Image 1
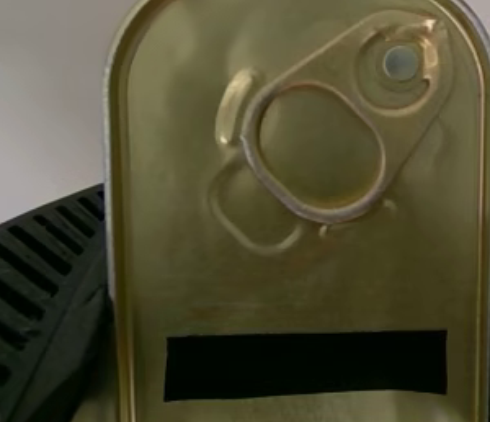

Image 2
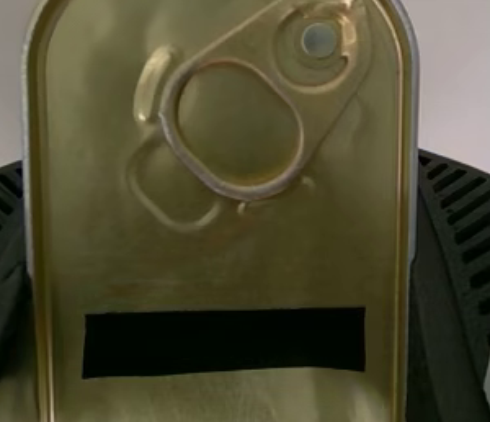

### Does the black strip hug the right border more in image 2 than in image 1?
no

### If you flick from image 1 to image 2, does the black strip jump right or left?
left

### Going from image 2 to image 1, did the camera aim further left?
yes

